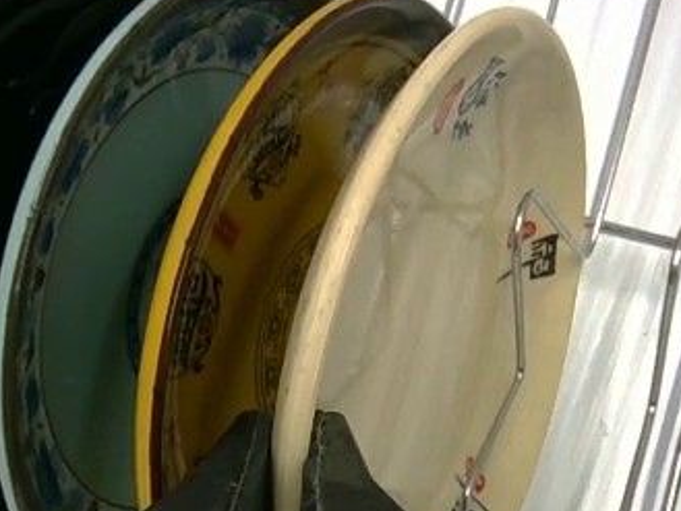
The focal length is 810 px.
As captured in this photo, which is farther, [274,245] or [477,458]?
[477,458]

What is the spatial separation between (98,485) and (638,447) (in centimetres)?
16.9

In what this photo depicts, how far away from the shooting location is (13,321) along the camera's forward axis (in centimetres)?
12.3

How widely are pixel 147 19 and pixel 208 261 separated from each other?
0.142ft

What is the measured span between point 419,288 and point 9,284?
3.71 inches

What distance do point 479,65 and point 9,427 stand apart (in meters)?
0.108

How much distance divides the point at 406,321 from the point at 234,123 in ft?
0.238

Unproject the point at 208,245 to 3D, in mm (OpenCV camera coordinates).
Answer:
(-22, -2, 137)

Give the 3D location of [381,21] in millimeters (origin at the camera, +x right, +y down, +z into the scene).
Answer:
(8, -46, 168)

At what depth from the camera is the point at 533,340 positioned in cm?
23.5

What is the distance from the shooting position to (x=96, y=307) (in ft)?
0.492

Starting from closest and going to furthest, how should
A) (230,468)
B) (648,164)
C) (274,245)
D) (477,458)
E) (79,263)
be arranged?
(230,468)
(79,263)
(274,245)
(477,458)
(648,164)

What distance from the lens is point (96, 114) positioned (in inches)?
5.36

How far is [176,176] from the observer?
169 millimetres

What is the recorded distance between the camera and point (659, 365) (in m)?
0.252

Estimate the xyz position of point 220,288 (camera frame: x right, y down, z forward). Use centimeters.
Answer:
(-2.2, 0.6, 14.6)

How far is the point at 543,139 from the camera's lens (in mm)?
202

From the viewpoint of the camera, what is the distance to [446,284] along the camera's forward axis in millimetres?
197

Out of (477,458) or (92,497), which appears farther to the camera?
(477,458)

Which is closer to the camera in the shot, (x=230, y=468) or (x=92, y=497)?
(x=230, y=468)

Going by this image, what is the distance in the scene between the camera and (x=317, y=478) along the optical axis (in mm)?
106

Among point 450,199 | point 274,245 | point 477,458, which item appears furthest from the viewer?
point 477,458
